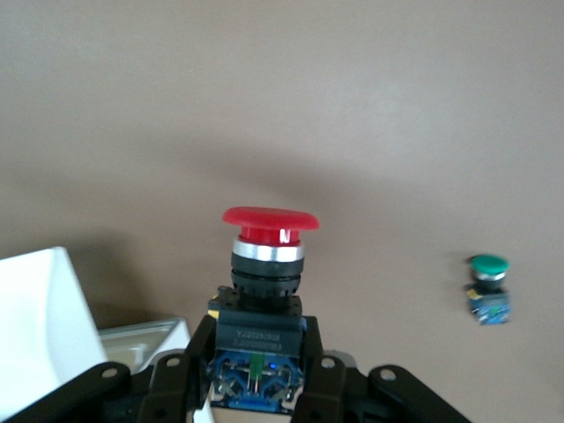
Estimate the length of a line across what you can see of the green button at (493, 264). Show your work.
Physical span: about 4.0 cm
Opposite edges: (471, 264), (508, 264)
Apparent span = 508 - 471 = 37 px
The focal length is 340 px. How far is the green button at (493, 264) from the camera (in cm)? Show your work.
Distance from the camera = focal length * physical span / apparent span = 340 * 4.0 / 37 = 36.8 cm
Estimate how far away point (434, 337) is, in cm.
44.8
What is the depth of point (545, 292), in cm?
41.6
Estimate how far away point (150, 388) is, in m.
0.104
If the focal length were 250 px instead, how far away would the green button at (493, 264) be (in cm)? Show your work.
Distance from the camera = focal length * physical span / apparent span = 250 * 4.0 / 37 = 27.0 cm
